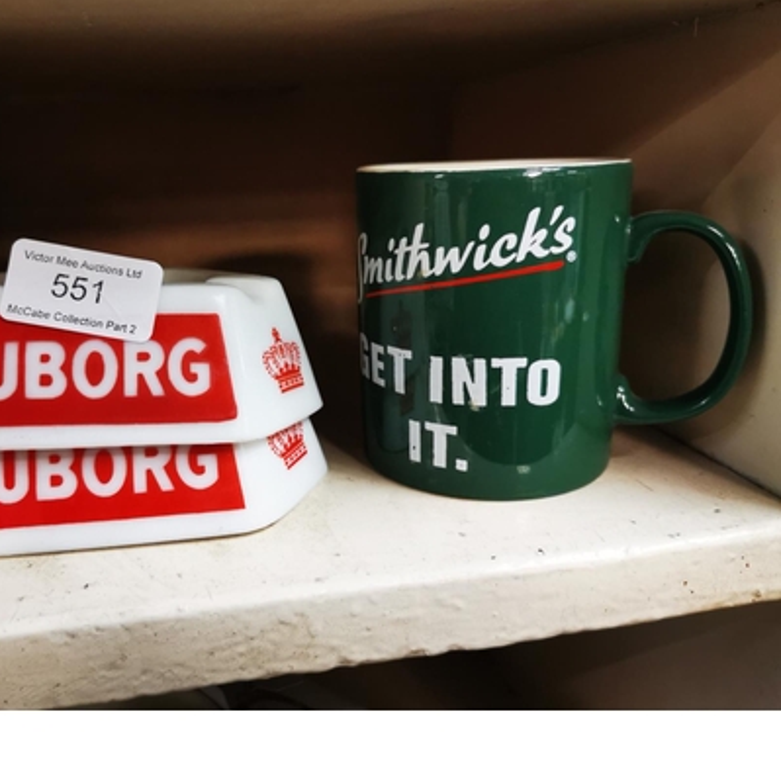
Question: how long is the mug handle actually, not in the image
Use centimetres. Round it.
Answer: 6

Question: To grasp the smithwick's mug at <509, 323>, what opening width is needed in centimetres? Round it.
Answer: 12

Question: How far is the white ceramic ashtray at <87, 376> from where the picture was taken in centimetres? Round it.
Answer: 33

